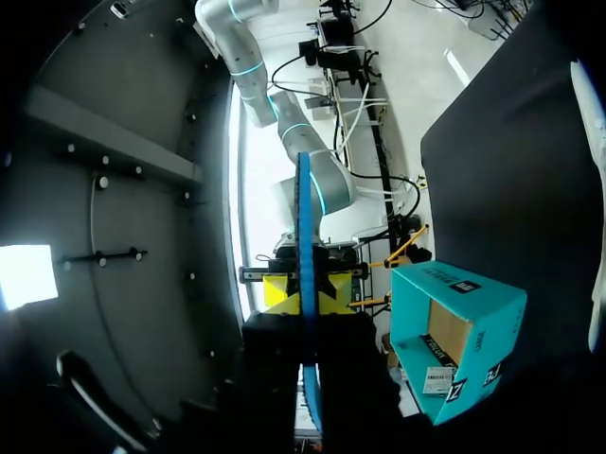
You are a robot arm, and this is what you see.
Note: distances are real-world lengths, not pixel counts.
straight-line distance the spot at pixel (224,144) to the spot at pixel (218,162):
0.33 m.
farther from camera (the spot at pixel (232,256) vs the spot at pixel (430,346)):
The spot at pixel (232,256).
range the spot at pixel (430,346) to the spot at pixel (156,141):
3.45 m.
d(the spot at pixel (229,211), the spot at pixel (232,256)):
0.70 m.
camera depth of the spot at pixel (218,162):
3.02 m.
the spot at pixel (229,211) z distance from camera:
2.87 m.
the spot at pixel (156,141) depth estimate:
2.08 m.
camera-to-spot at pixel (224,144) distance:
2.93 m.
